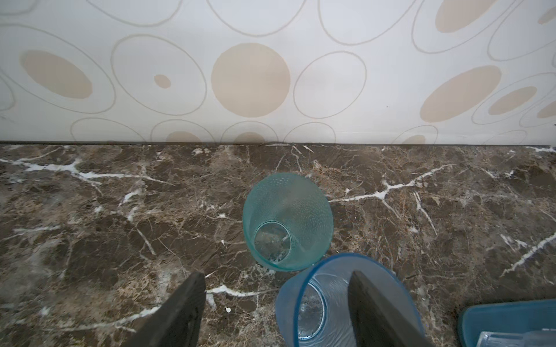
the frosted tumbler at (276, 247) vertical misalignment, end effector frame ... 12 cm down
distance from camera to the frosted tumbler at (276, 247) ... 27 cm
